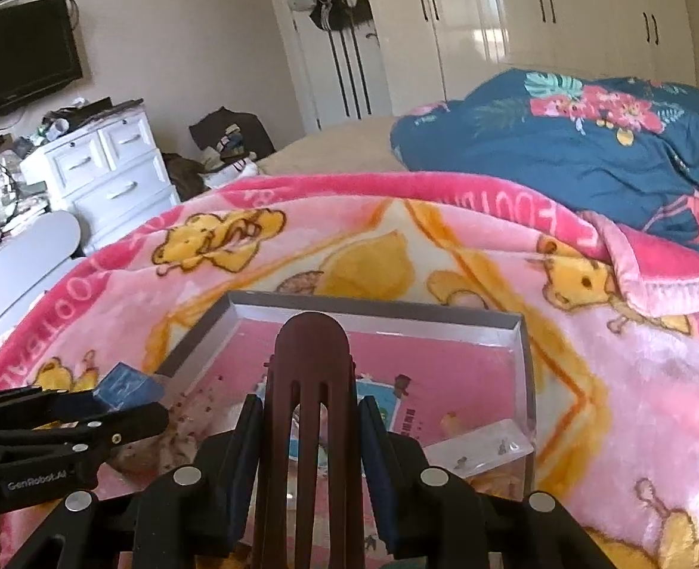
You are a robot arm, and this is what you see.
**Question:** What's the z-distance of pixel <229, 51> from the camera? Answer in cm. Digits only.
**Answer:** 222.8

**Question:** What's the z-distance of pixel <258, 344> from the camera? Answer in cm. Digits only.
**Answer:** 36.3

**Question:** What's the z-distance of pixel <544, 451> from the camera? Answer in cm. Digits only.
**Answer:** 22.3

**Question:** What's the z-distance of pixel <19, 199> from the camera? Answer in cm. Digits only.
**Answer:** 88.4

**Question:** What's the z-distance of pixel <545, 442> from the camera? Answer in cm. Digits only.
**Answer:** 22.9

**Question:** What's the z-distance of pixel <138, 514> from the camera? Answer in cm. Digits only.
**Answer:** 5.3

